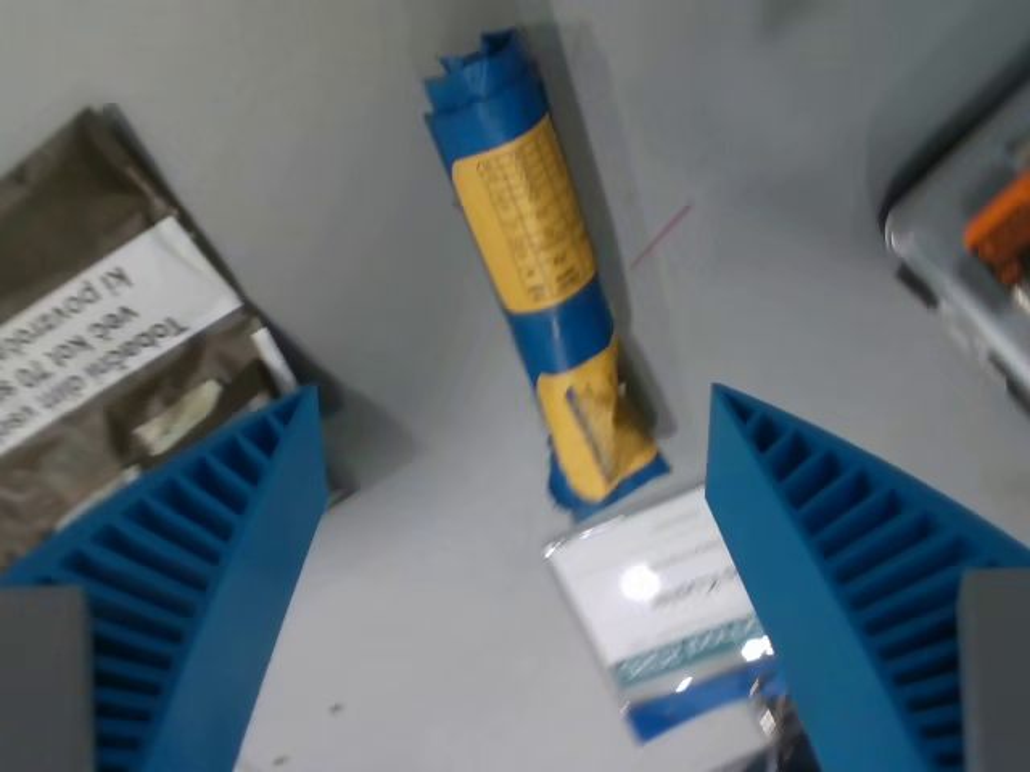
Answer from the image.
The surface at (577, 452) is 30 mm above the table.
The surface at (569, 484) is 26 mm above the table.
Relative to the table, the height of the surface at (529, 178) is 33 mm.
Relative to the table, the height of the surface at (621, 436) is 28 mm.
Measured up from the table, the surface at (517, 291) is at 30 mm.
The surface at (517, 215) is 32 mm above the table.
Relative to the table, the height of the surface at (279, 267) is 0 mm.
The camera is 309 mm above the table.
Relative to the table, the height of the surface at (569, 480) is 27 mm.
